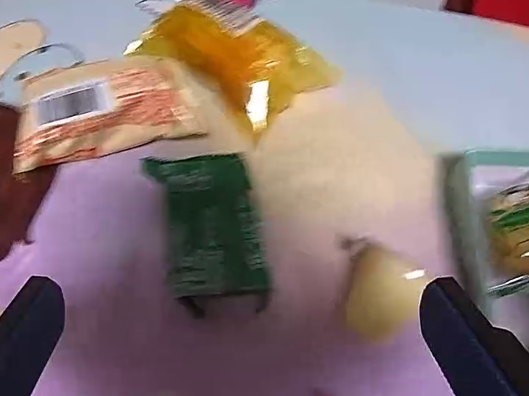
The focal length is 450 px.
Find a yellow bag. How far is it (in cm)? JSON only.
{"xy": [242, 59], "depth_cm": 23.6}
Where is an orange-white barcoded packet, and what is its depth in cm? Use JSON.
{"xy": [109, 114], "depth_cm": 21.4}
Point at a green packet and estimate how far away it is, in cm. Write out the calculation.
Position in the image: (214, 235)
Opposite edges: (165, 242), (261, 222)
Size in pixels = √((261 − 165)² + (242 − 222)²) = 98 px
True size ≈ 4.2 cm
Depth = focal length × true size / size in pixels = 450 × 4.2 / 98 = 19.3 cm
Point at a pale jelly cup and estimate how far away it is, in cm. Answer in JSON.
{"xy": [378, 301], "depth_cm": 17.4}
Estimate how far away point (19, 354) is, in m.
0.079
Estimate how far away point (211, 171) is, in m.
0.210
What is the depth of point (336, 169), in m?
0.239
